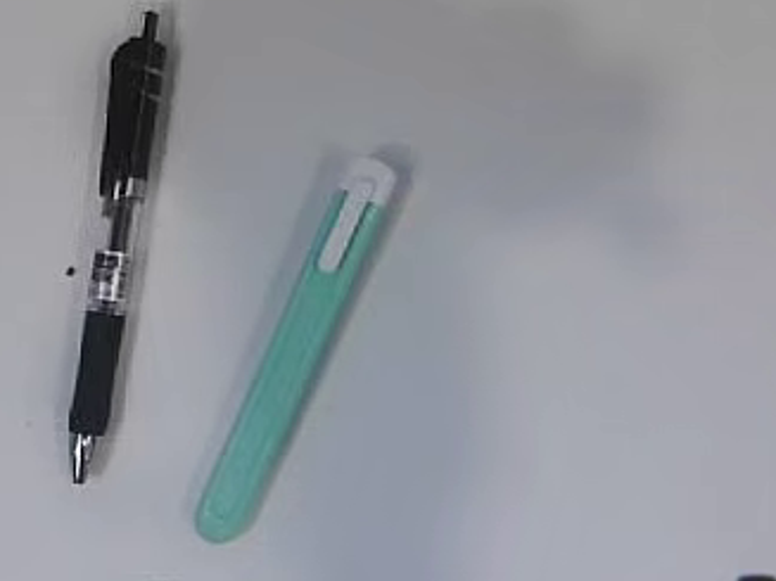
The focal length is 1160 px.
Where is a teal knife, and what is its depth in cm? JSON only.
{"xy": [295, 356], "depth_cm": 35.2}
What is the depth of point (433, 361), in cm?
35.8
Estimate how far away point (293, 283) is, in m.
0.362
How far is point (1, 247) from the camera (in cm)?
37.2
